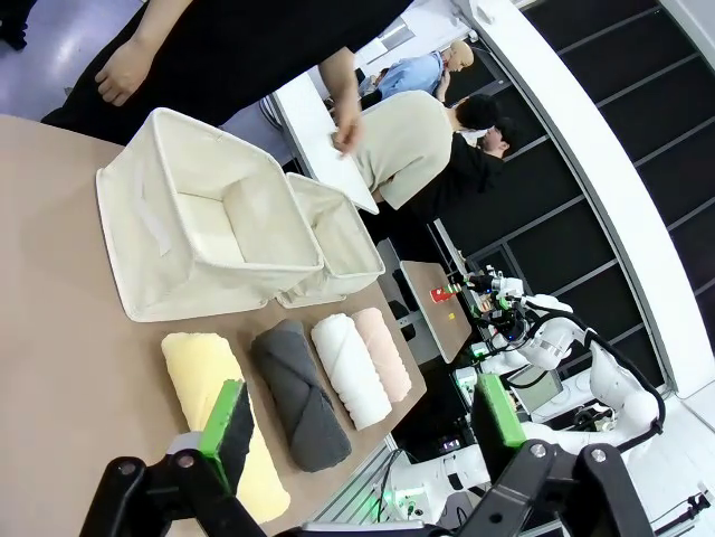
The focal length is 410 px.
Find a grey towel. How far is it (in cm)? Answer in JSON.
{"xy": [318, 442], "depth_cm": 50.4}
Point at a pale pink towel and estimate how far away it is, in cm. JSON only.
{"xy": [398, 379], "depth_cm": 89.3}
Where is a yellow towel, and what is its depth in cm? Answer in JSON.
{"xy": [199, 358], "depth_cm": 40.1}
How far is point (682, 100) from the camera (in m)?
3.012
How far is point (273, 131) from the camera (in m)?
2.726
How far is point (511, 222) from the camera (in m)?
4.257
